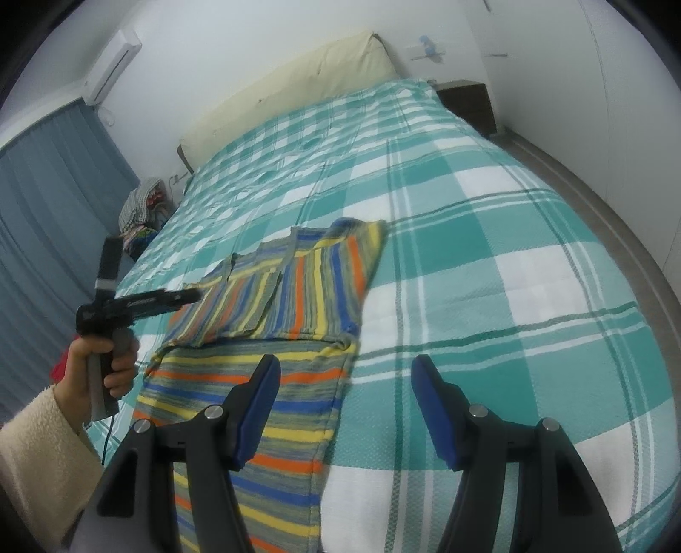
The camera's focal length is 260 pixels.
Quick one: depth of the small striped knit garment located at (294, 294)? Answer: Looks like 30.3 centimetres.
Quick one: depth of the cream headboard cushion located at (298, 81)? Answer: Looks like 116.2 centimetres.
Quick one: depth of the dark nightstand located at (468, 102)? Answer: Looks like 102.1 centimetres.
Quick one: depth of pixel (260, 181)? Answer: Looks like 90.0 centimetres.
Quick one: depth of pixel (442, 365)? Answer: Looks like 17.5 centimetres.
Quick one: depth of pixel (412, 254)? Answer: Looks like 25.7 centimetres.
